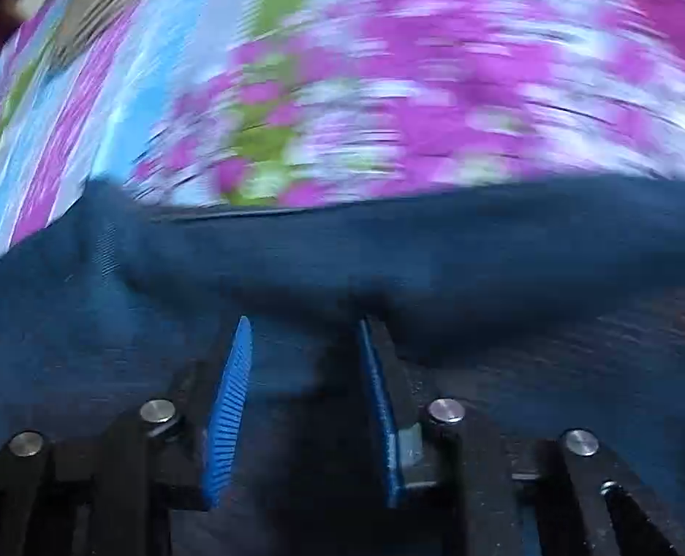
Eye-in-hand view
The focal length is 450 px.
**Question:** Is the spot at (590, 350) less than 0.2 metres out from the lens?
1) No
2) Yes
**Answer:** 2) Yes

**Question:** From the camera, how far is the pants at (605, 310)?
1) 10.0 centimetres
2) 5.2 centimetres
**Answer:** 1) 10.0 centimetres

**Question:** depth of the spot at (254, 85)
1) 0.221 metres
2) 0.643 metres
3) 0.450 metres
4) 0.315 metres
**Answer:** 1) 0.221 metres

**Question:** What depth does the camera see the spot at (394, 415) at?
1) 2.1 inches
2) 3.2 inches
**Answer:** 2) 3.2 inches

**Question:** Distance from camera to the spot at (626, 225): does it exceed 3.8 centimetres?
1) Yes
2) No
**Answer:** 1) Yes

